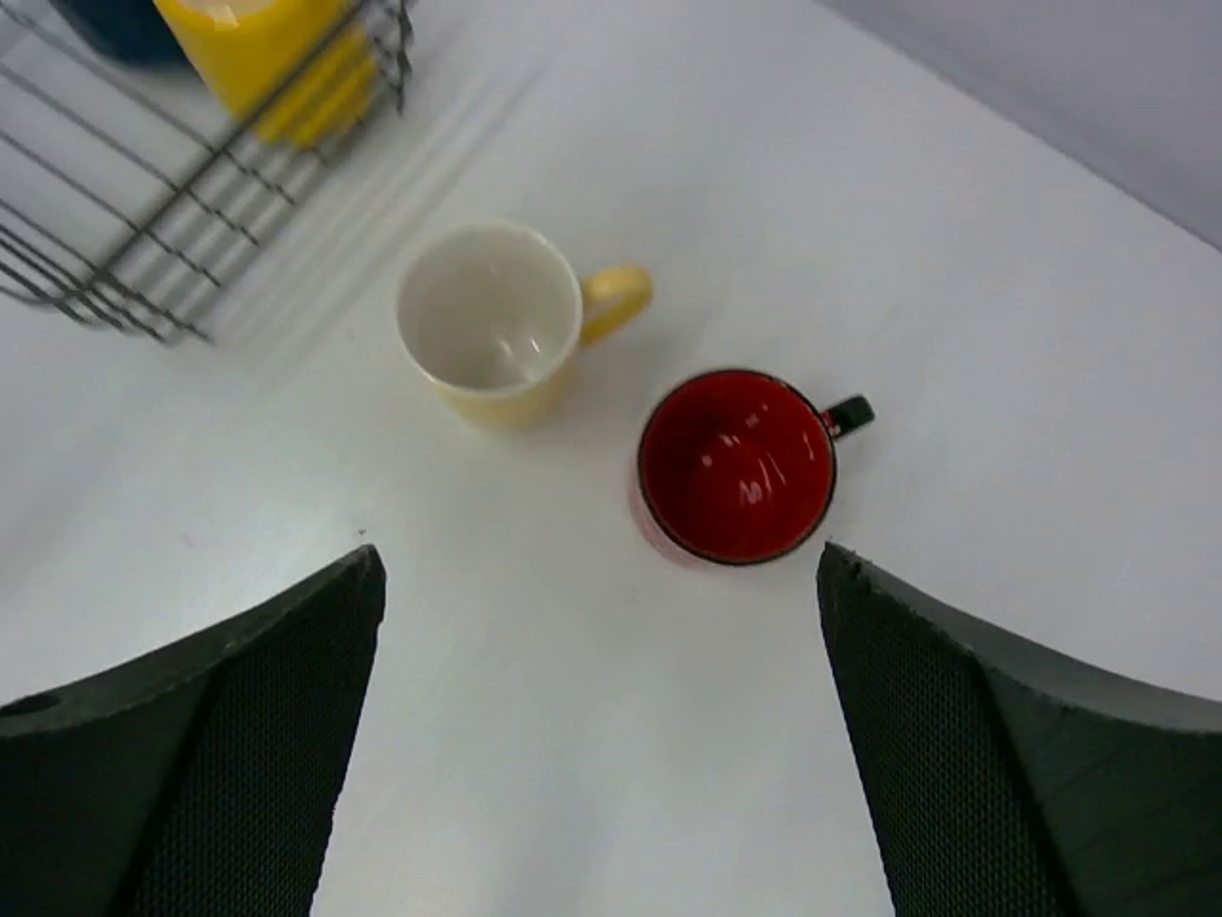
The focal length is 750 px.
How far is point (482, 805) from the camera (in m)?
0.368
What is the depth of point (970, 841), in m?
0.087
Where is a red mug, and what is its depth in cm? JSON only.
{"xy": [737, 467], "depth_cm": 38.6}
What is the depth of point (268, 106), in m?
0.325
